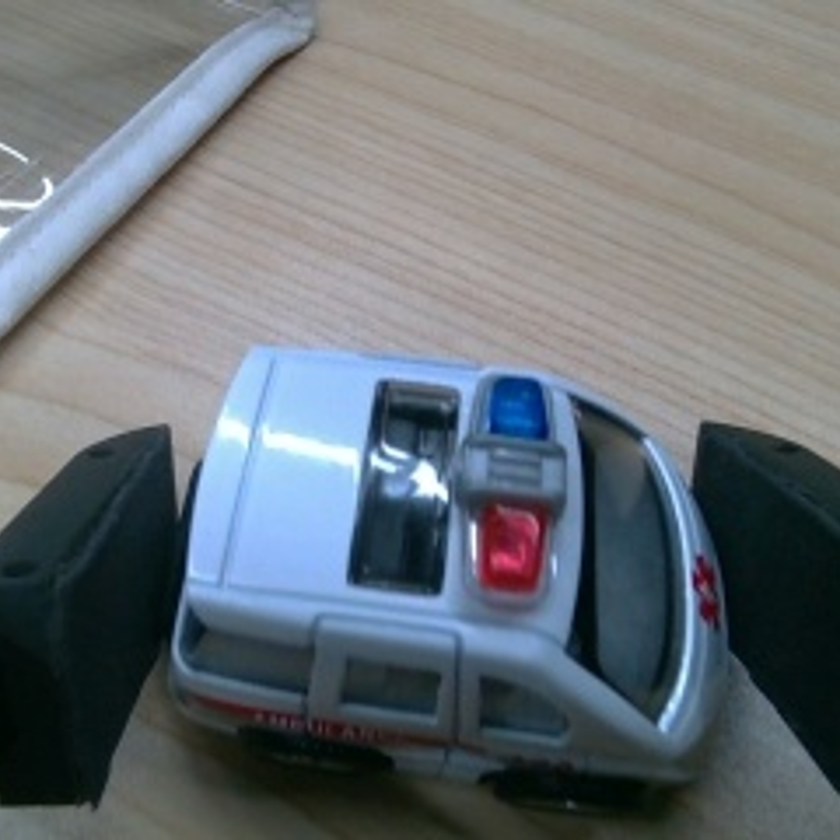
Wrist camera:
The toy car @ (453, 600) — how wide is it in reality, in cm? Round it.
5 centimetres
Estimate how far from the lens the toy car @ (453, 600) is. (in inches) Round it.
3 inches
